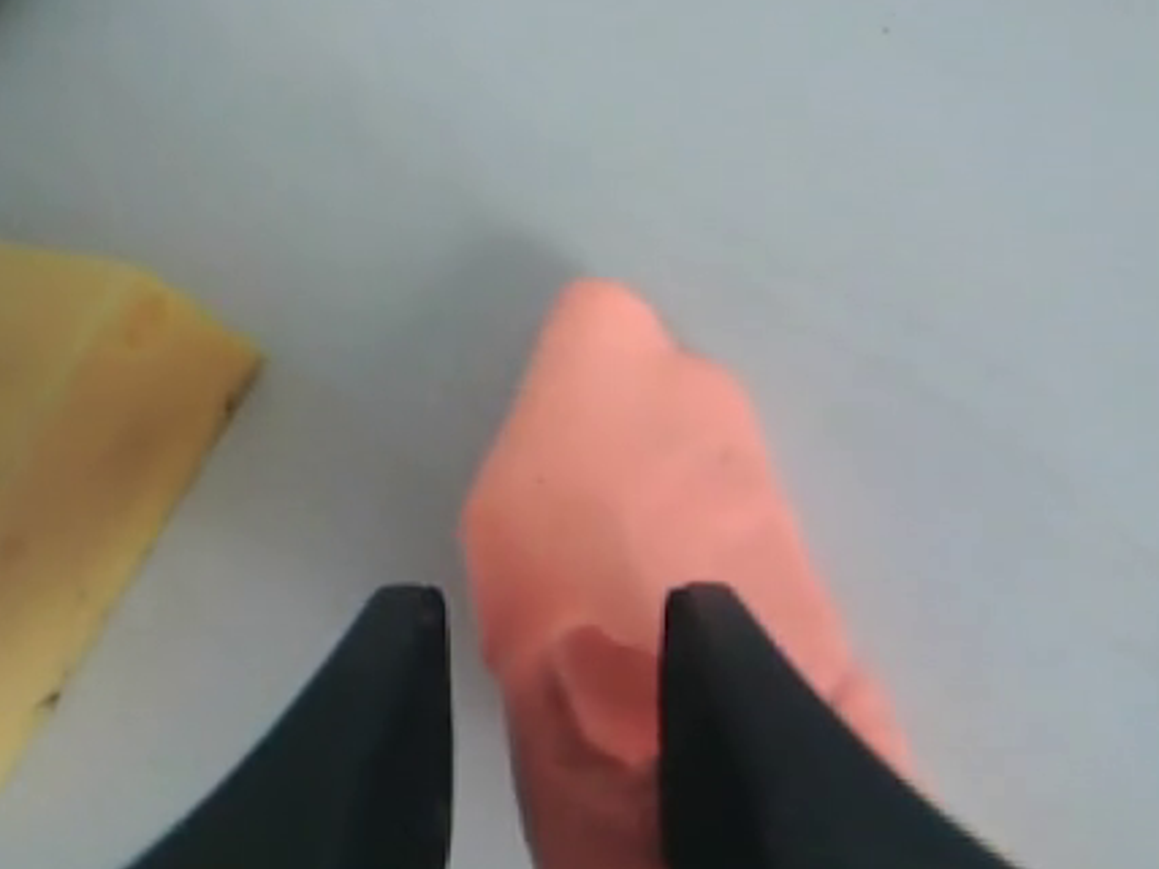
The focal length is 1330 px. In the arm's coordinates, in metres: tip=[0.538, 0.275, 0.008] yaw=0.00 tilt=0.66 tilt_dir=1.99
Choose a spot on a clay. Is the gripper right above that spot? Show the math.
Clay: at (636, 476)
Where the gripper would land: (596, 681)
Gap right in the picture ≈ 0.002 m
Gap up in the picture ≈ 0.021 m
Picture right, in the arm's axes = (cos(yaw), sin(yaw)) = (cos(0.00), sin(0.00)) = (1.000, 0.000)
Picture up, in the arm's axes = (-sin(yaw), cos(yaw)) = (0.000, 1.000)
Move = gap right * picture right + gap up * picture up = 0.002 * (1.000, 0.000) + 0.021 * (0.000, 1.000) = (0.002, 0.021) m
New position = tip + move = (0.538, 0.275) + (0.002, 0.021) = (0.540, 0.296) m
Distance to move = sqrt(0.002^2 + 0.021^2) = 0.021 m
Lined up (within 0.02 m)? 0.021 >= 0.02, so no
